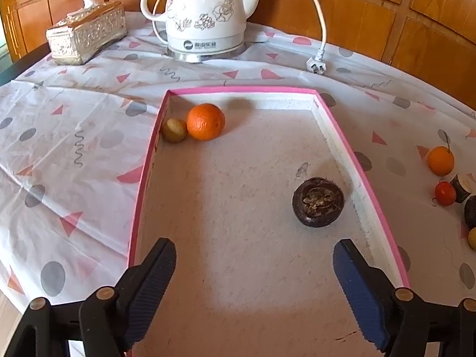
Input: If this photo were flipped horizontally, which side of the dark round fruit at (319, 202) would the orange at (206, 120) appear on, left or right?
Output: Right.
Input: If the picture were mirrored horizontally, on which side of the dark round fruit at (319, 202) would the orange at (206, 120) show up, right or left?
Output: Right.
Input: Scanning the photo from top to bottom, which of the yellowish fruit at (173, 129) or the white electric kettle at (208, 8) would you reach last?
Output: The yellowish fruit.
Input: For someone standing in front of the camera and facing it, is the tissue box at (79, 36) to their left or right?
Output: Right.
